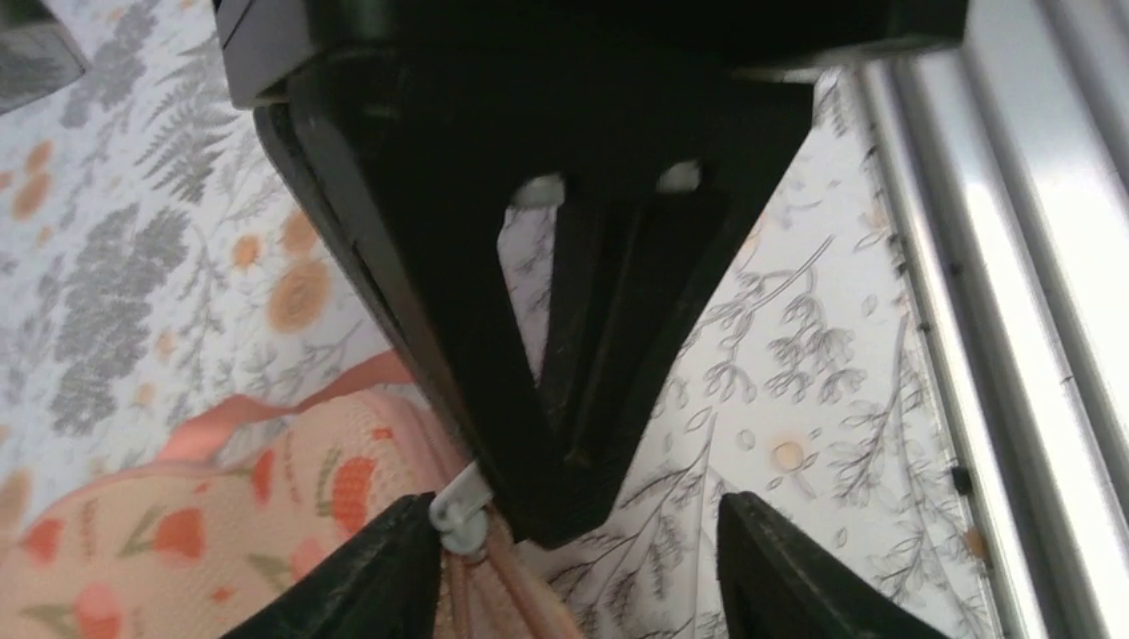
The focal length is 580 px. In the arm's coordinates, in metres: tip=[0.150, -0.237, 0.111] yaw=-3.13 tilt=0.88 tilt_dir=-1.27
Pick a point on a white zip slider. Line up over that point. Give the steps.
White zip slider: at (459, 522)
Going straight down, the gripper lands at: (577, 526)
Gap right in the image ~ -0.015 m
Gap up in the image ~ 0.001 m
Image right, in the arm's axes = (cos(yaw), sin(yaw)) = (cos(-3.13), sin(-3.13)) = (-1.000, -0.012)
Image up, in the arm's axes = (-sin(yaw), cos(yaw)) = (0.012, -1.000)
Move = gap right * image right + gap up * image up = -0.015 * (-1.000, -0.012) + 0.001 * (0.012, -1.000) = (0.015, -0.001) m
New position = tip + move = (0.150, -0.237) + (0.015, -0.001) = (0.165, -0.238) m
Length of the move = sqrt(0.015**2 + (-0.001)**2) = 0.015 m
Lined up before the move (within 0.02 m)? 0.015 < 0.02, so yes
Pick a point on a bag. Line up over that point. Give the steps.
Bag: at (159, 555)
Going straight down, the gripper lands at: (577, 526)
Gap right in the image ~ -0.164 m
Gap up in the image ~ -0.003 m
Image right, in the arm's axes = (cos(yaw), sin(yaw)) = (cos(-3.13), sin(-3.13)) = (-1.000, -0.012)
Image up, in the arm's axes = (-sin(yaw), cos(yaw)) = (0.012, -1.000)
Move = gap right * image right + gap up * image up = -0.164 * (-1.000, -0.012) + (-0.003) * (0.012, -1.000) = (0.164, 0.005) m
New position = tip + move = (0.150, -0.237) + (0.164, 0.005) = (0.314, -0.232) m
Length of the move = sqrt(0.164**2 + 0.005**2) = 0.164 m
Lined up before the move (within 0.02 m)? 0.164 >= 0.02, so no
